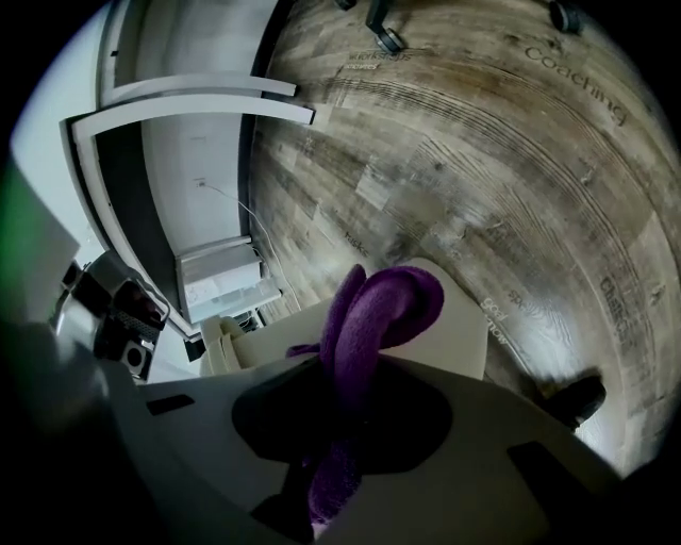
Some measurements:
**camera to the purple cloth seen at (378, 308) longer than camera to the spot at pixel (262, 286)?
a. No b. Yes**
a

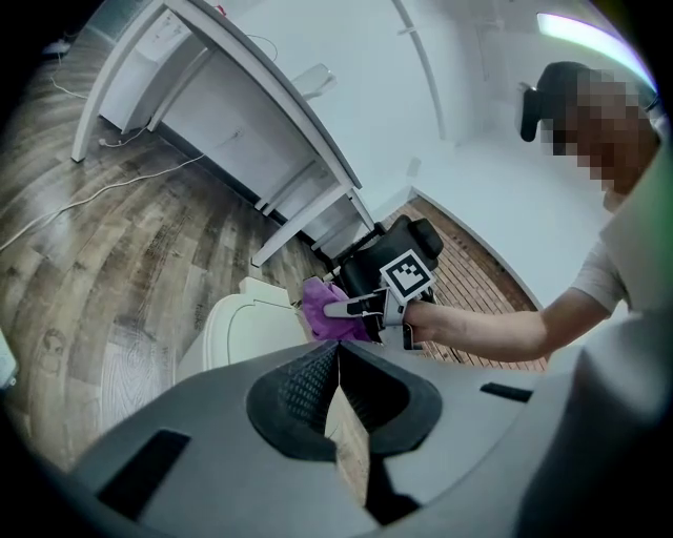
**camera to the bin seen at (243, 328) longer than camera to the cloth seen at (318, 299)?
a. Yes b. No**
b

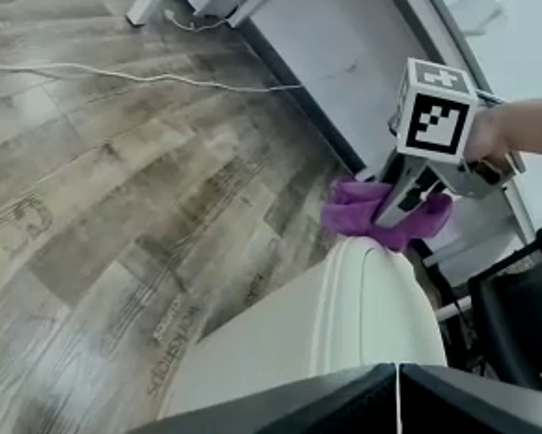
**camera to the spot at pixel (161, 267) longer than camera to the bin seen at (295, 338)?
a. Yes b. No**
a

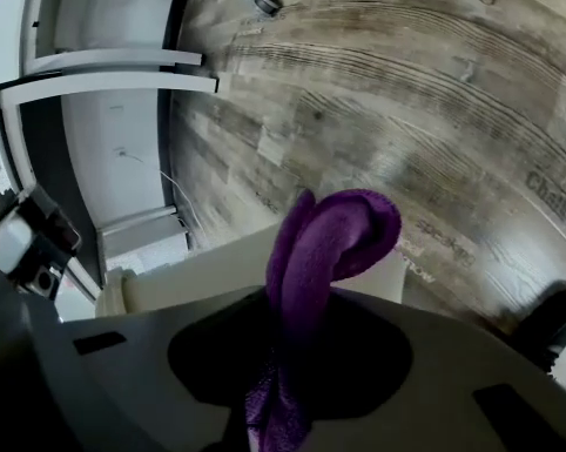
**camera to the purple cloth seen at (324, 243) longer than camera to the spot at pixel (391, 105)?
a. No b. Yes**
a

